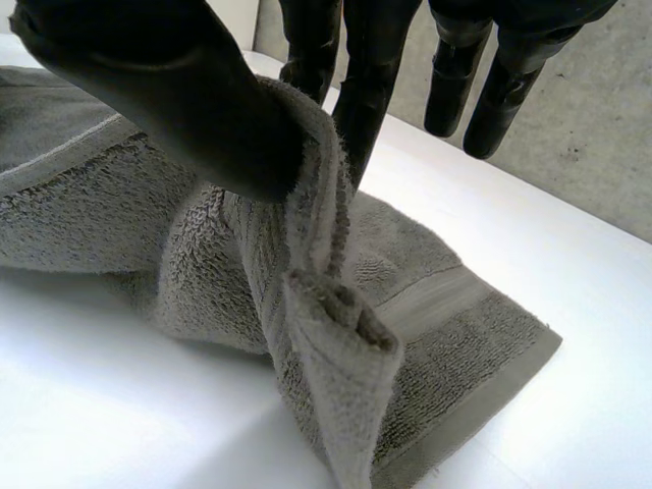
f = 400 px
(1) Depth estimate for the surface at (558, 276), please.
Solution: I'd say 0.458 meters.
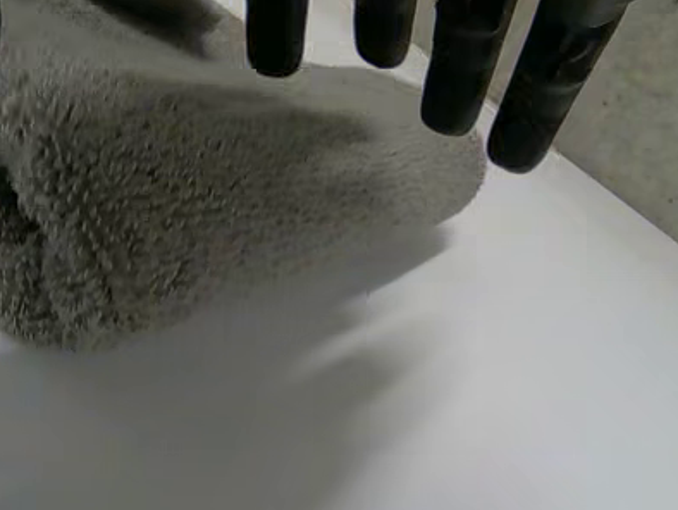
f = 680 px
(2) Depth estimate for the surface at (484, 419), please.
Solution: I'd say 0.303 meters.
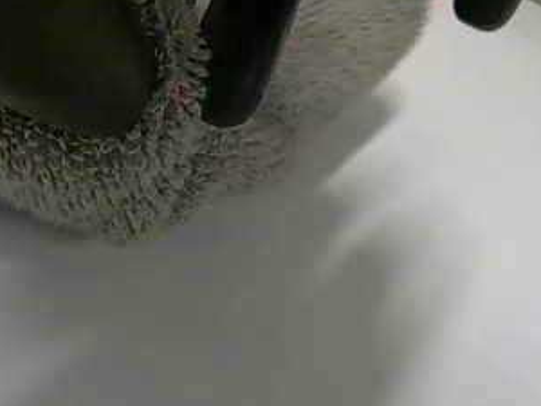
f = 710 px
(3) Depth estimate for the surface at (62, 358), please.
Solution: I'd say 0.224 meters.
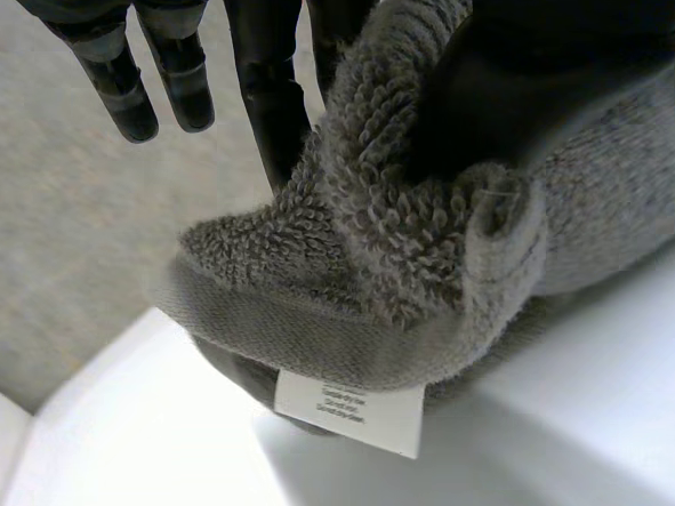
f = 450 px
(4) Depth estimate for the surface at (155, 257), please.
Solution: I'd say 0.673 meters.
